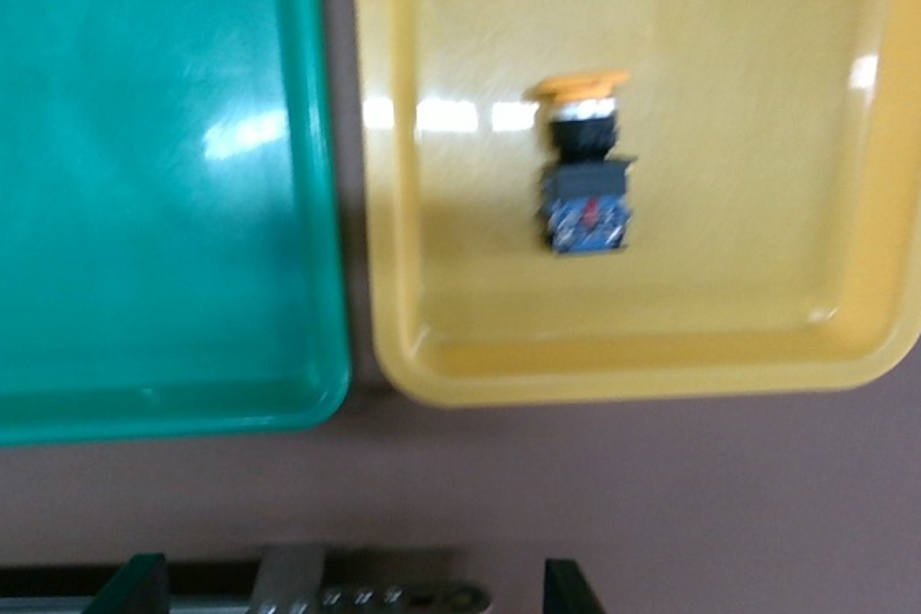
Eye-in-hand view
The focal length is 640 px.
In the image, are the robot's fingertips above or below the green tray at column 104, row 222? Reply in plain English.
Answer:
In the image, the robot's fingertips are below the green tray at column 104, row 222.
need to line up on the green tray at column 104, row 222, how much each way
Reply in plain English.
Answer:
13.4 cm to the left and 10.0 cm up, then it's aligned.
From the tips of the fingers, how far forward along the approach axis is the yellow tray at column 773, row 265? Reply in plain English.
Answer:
About 16.8 cm.
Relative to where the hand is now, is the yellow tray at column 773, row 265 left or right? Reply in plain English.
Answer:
Should be right.
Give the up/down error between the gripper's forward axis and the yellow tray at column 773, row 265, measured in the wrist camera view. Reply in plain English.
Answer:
It's 7.9 cm up.
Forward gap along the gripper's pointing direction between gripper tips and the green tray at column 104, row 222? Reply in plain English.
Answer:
16.1 cm from the fingertips.
